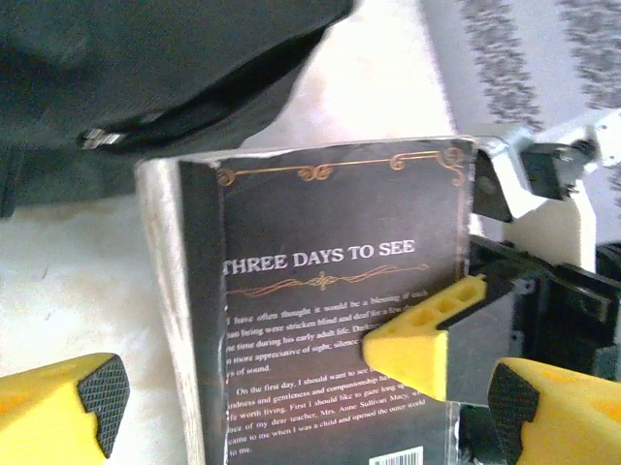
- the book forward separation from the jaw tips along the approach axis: 7.3 cm
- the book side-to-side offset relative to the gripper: 0.7 cm left
